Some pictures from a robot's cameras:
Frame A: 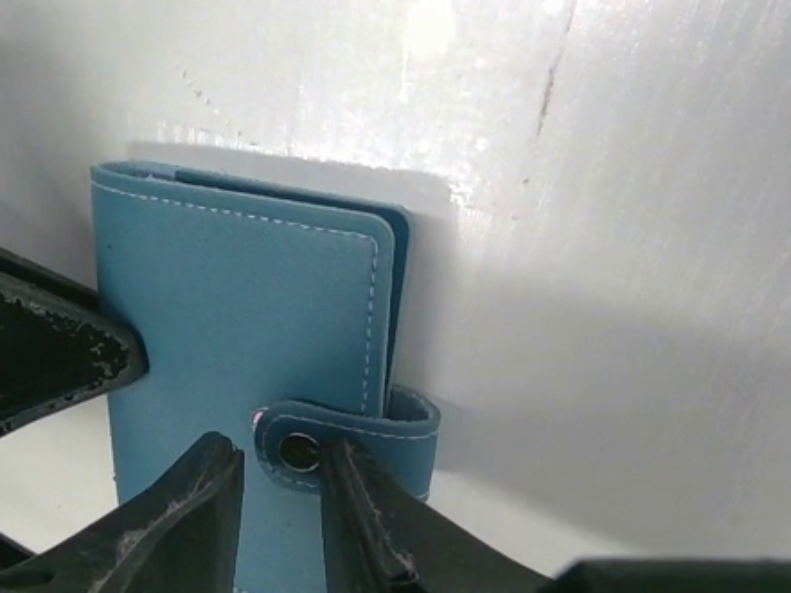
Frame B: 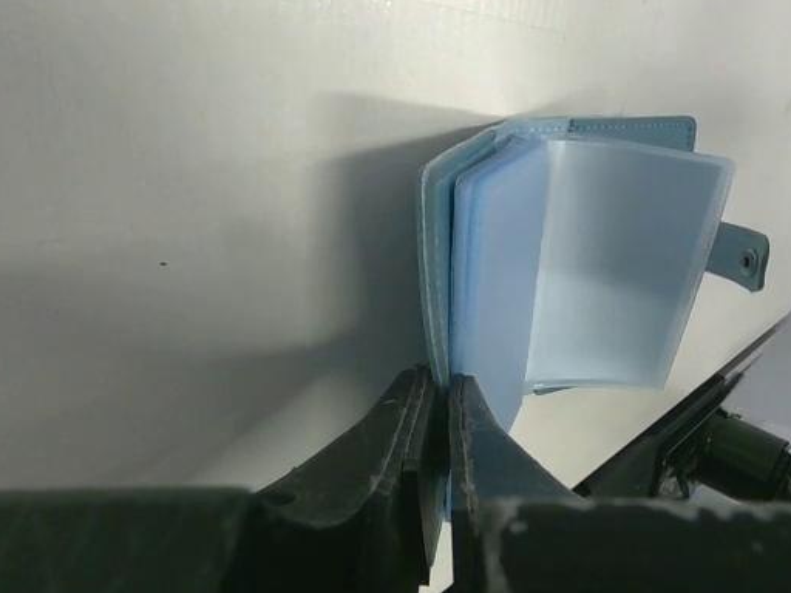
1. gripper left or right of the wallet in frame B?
left
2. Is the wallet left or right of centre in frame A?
left
